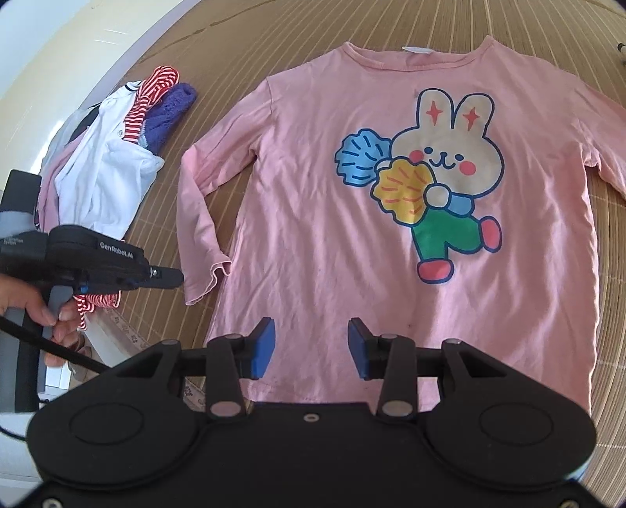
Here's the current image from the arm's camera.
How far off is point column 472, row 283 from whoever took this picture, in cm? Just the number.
17.9

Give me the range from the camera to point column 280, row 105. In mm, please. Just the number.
313

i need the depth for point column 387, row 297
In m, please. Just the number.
0.206

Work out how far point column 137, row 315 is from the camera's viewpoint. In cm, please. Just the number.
33.7

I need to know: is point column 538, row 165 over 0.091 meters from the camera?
yes

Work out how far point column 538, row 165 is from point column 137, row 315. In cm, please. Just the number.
46.7

